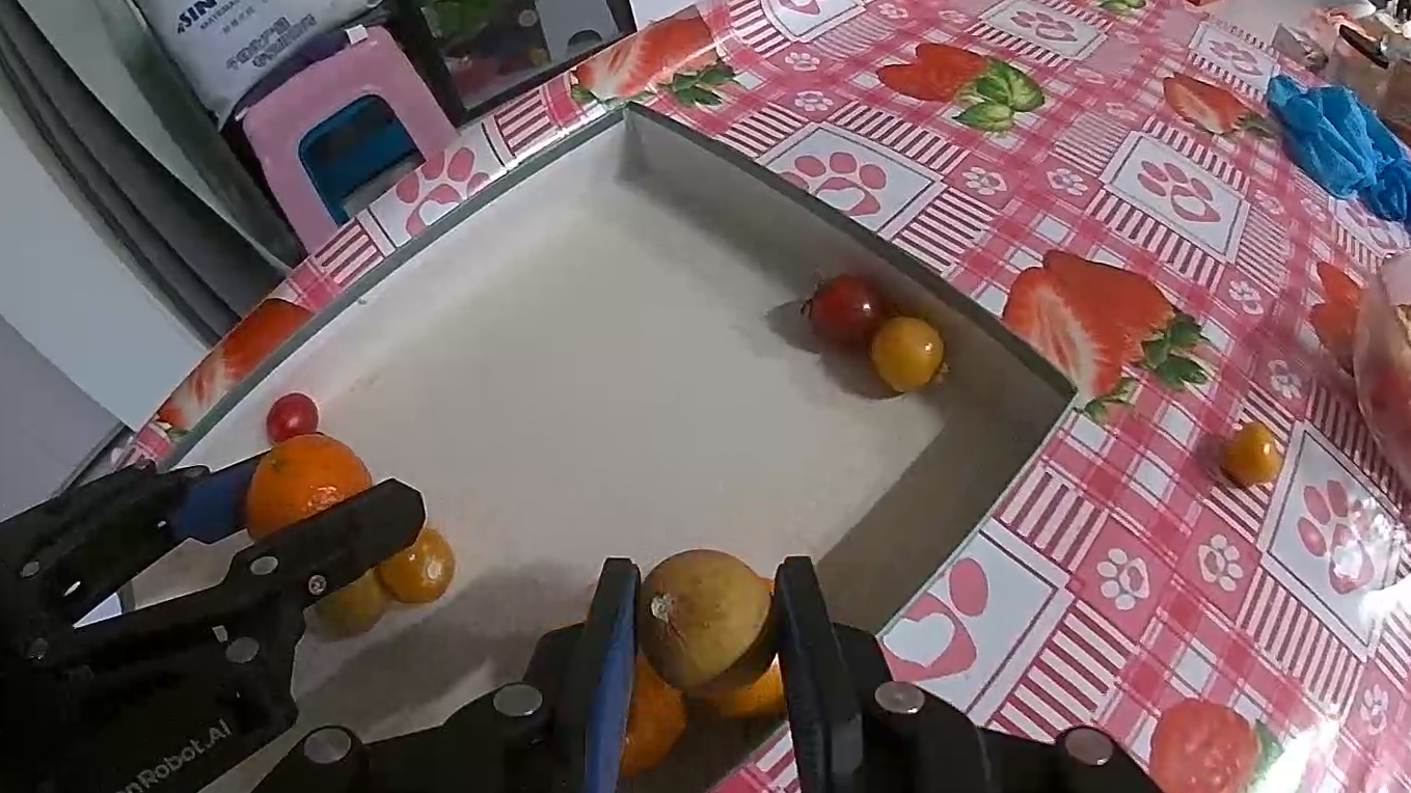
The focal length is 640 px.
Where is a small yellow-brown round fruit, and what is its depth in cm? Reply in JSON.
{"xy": [705, 606], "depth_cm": 10.0}
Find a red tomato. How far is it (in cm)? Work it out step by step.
Position in the image: (843, 311)
Endpoints: (816, 290), (874, 333)
Size in pixels = √((874 − 816)² + (333 − 290)²) = 72 px
Physical size ≈ 2.3 cm
Depth = focal length × physical size / size in pixels = 640 × 2.3 / 72 = 20.4 cm
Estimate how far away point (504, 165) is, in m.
0.269
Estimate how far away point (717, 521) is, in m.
0.186
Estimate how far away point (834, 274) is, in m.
0.212
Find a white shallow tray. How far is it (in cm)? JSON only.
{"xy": [590, 367], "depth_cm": 22.2}
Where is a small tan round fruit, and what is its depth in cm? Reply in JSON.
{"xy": [347, 610], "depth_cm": 16.5}
